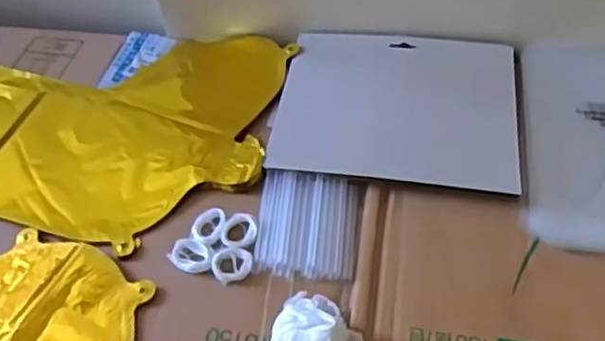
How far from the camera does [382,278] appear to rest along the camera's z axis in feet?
1.584

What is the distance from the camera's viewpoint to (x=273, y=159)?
537 millimetres

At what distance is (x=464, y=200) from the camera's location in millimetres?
516

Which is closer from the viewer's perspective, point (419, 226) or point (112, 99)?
point (419, 226)

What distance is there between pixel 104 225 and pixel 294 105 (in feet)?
0.591

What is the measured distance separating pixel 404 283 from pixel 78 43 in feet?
1.348

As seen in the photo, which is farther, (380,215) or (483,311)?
(380,215)

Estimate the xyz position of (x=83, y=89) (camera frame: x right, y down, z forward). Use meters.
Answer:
(-0.205, -0.077, 0.620)

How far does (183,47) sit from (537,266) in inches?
14.93

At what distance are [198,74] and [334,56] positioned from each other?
12.9 centimetres

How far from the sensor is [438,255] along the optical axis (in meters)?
0.491

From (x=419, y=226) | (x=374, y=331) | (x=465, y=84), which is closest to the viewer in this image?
(x=374, y=331)

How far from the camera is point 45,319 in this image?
1.554 ft

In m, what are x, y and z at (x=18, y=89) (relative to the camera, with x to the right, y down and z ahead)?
(-0.268, -0.078, 0.627)

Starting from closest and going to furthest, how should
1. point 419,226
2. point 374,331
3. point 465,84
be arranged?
1. point 374,331
2. point 419,226
3. point 465,84

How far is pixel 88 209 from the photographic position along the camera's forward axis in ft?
1.748

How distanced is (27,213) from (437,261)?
0.315m

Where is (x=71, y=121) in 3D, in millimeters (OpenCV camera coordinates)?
(-204, -44, 593)

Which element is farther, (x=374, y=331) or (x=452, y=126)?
(x=452, y=126)

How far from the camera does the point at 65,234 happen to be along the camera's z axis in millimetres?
517

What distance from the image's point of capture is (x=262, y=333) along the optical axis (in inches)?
18.27

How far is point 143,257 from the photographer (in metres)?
0.503

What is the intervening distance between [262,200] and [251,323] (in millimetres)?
96
